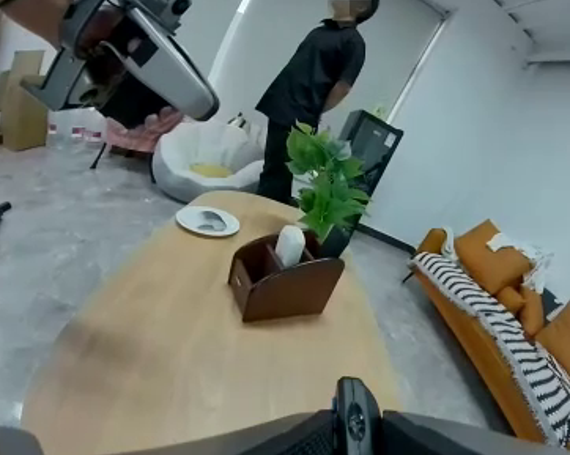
**Question:** checking depth order, pixel (414, 175) or pixel (314, 268) nearer the camera?
**Answer:** Pixel (314, 268).

**Question:** From the camera, how far is pixel (351, 361)?
**Answer:** 33 centimetres.

**Question:** At what distance from the camera does pixel (252, 95) appear?
**Answer:** 239 centimetres.

